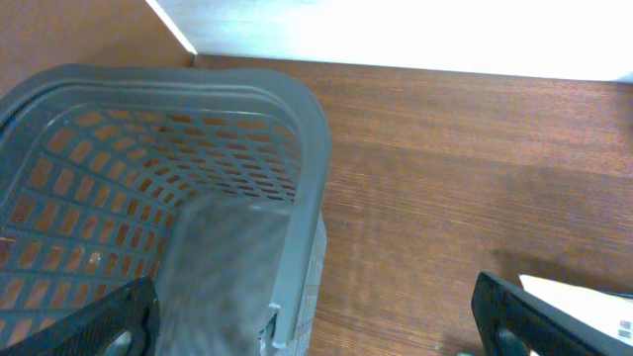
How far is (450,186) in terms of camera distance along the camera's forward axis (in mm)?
459

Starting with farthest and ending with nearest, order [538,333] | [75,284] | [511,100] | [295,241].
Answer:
[511,100], [75,284], [295,241], [538,333]

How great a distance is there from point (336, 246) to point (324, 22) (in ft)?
1.139

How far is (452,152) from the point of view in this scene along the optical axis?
476mm

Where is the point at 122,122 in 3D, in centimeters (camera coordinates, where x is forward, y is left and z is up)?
(32.3, 19.8, 5.8)

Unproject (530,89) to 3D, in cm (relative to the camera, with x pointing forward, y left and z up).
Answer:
(48.6, -32.5, 13.7)

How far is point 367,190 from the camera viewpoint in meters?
0.483

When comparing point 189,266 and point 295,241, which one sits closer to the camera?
point 295,241

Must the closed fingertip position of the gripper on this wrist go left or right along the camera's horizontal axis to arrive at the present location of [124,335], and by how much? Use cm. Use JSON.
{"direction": "left", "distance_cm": 4.8}

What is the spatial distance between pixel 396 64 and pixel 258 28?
0.246 metres

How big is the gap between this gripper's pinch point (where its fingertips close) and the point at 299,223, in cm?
9.2

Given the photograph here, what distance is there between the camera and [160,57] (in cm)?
61.5

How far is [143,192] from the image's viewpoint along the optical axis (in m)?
0.428

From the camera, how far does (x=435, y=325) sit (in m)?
0.401

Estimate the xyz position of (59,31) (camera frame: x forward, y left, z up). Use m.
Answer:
(0.440, 0.358, 0.205)

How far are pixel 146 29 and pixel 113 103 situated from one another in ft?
1.251

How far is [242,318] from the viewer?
1.423 feet

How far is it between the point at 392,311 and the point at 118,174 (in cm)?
38.9

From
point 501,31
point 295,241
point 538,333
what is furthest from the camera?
point 501,31

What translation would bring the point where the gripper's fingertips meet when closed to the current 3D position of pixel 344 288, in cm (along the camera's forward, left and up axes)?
(34.4, -3.7, -11.6)

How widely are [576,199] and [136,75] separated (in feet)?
1.725

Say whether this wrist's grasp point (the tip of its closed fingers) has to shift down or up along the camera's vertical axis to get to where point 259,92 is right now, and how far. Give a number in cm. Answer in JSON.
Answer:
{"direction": "up", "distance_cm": 9.6}

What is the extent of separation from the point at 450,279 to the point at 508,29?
34.6 centimetres

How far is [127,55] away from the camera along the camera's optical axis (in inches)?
21.44

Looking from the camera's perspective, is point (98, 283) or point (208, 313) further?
point (208, 313)

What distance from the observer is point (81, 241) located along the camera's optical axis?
0.345m

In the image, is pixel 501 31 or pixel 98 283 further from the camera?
pixel 501 31
